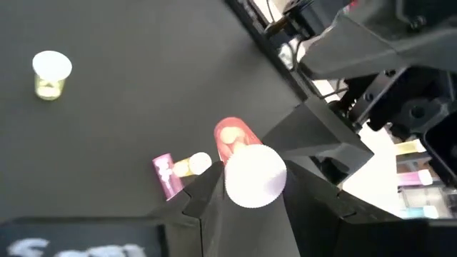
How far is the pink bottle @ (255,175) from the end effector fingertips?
0.5 inches.
